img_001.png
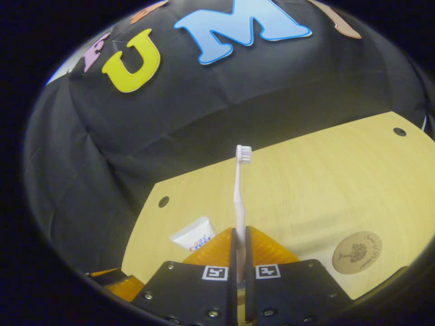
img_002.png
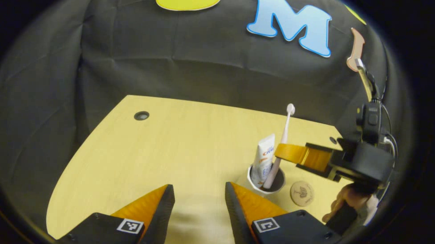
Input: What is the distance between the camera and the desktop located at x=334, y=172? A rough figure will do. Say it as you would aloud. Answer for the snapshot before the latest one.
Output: twenty-five centimetres
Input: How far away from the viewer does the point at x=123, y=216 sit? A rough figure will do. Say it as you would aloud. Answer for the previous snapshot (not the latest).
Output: eighty-four centimetres
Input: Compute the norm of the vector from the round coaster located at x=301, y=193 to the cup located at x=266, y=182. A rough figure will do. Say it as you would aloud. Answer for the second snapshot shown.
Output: twenty centimetres
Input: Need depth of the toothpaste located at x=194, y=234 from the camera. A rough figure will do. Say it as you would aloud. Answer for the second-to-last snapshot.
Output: fourteen centimetres
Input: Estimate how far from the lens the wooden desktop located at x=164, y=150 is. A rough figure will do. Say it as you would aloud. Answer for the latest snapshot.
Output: thirty-eight centimetres
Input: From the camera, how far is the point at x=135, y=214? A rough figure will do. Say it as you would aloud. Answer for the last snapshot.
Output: seven centimetres
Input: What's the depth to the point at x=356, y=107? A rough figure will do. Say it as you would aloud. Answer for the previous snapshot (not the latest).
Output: twenty-nine centimetres
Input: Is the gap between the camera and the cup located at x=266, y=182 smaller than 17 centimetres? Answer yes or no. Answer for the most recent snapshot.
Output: no
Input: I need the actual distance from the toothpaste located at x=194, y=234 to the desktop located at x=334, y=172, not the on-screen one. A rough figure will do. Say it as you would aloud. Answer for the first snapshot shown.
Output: thirty-two centimetres
